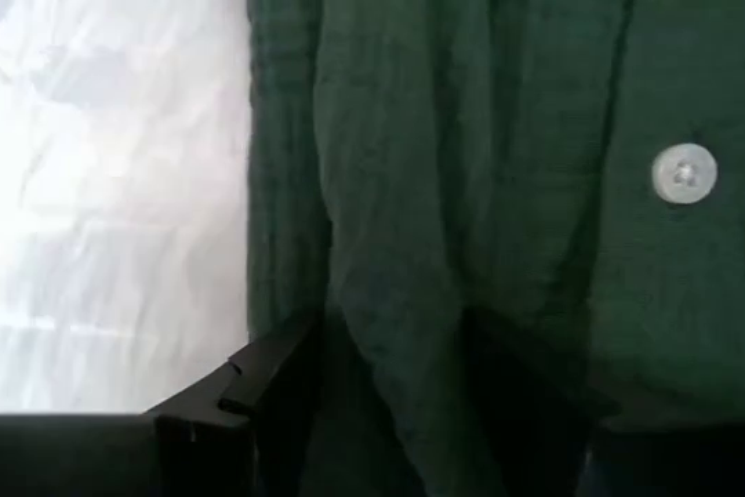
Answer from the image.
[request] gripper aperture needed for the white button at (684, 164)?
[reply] around 1.4 centimetres
